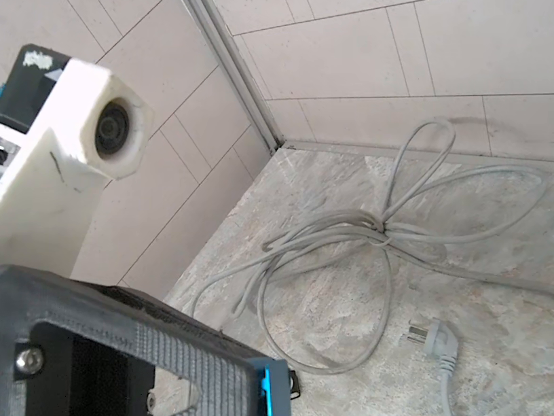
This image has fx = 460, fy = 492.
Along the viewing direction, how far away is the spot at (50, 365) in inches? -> 4.9 inches
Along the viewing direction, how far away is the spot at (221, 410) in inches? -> 4.3 inches
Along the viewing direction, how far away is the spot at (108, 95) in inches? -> 6.2 inches
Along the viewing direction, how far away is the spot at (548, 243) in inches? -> 19.8 inches
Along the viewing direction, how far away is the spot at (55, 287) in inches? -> 4.7 inches
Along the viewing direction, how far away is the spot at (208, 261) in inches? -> 29.0 inches
